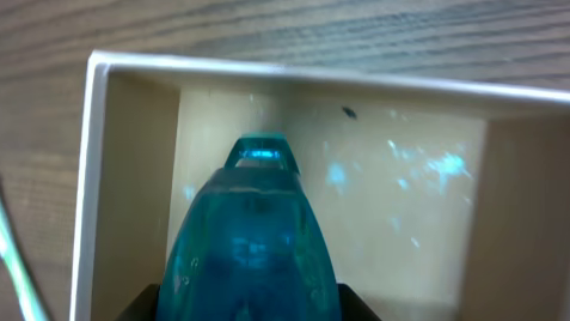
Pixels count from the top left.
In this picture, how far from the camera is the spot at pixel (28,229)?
I'd estimate 25.1cm.
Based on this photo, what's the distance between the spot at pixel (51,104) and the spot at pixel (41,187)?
Close to 5.7cm.
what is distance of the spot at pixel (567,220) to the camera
It's roughly 15.2cm from the lens.
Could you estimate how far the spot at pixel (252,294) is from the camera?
Roughly 7.0cm from the viewpoint.
